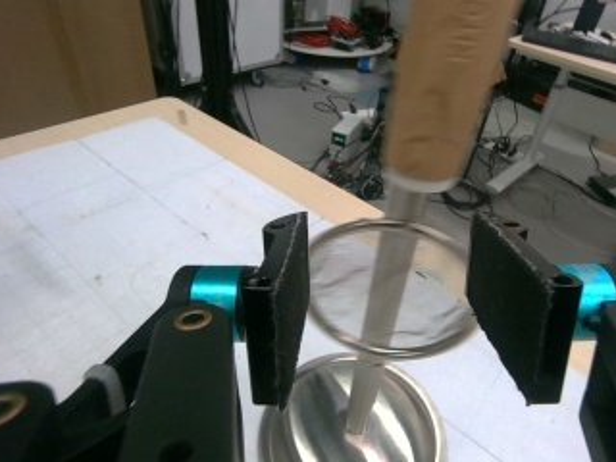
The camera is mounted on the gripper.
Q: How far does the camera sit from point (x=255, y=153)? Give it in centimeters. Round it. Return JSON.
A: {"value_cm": 68}
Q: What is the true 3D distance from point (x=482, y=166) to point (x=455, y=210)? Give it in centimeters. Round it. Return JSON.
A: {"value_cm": 43}
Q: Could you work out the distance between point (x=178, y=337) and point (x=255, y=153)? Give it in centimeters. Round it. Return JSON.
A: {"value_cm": 64}
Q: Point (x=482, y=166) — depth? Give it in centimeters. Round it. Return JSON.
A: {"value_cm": 198}
